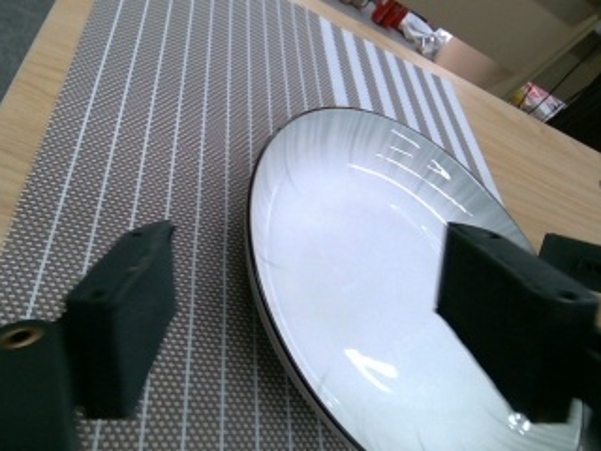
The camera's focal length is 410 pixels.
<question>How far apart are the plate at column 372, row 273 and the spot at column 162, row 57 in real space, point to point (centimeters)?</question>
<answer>15 centimetres</answer>
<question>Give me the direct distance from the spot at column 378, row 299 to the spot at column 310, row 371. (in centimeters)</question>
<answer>7 centimetres</answer>
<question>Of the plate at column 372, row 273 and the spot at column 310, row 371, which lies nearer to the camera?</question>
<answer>the spot at column 310, row 371</answer>
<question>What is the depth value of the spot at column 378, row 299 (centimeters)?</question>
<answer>20 centimetres</answer>
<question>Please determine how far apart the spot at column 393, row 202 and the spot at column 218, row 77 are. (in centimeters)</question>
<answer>12 centimetres</answer>
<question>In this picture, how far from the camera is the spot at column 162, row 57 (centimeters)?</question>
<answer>21 centimetres</answer>
